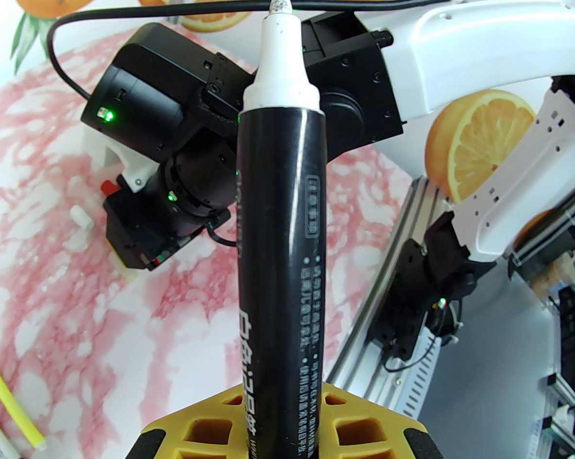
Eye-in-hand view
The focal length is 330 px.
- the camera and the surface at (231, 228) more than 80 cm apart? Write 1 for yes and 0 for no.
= 0
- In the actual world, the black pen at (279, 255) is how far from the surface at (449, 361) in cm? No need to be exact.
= 46
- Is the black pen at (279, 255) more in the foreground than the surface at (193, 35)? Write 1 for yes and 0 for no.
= 1
